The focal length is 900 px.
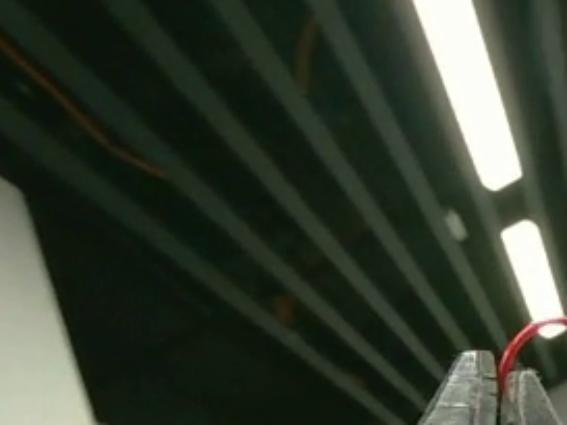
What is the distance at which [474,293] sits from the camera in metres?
3.09

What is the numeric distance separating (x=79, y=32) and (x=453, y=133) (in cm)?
92.2

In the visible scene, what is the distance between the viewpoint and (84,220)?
2.18m

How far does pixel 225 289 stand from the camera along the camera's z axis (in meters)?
2.46

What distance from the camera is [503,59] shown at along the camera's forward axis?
2090 mm

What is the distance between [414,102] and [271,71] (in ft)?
1.37

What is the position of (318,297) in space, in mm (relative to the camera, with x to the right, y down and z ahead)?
(111, 254, 2721)

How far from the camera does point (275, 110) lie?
2.09m

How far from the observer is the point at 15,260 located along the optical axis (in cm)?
170.6

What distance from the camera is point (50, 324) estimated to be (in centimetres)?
169.1

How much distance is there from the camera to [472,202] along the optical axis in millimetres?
2630

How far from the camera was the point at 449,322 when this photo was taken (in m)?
3.20

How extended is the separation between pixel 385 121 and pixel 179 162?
483mm

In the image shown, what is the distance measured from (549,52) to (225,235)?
3.121ft

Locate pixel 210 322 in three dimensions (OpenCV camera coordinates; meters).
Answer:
(-0.196, 0.319, 2.695)

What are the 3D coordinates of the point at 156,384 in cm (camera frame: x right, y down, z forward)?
(-37.3, 53.2, 289.8)

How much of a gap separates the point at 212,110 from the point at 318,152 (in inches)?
13.71
